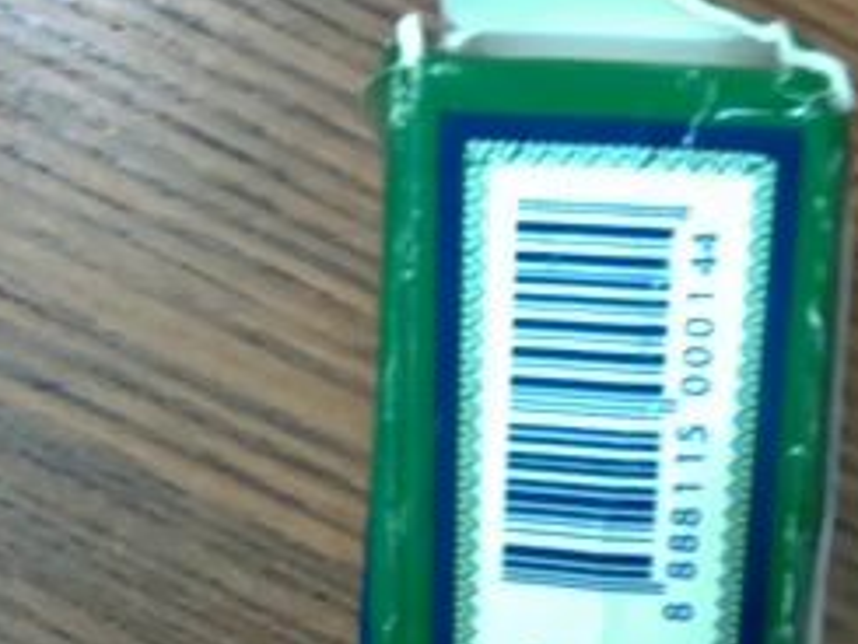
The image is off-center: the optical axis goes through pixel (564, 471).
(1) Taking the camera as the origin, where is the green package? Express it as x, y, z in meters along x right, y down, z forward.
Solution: (0.003, -0.020, 0.065)
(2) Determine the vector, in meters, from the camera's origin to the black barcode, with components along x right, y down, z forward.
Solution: (0.002, -0.013, 0.067)
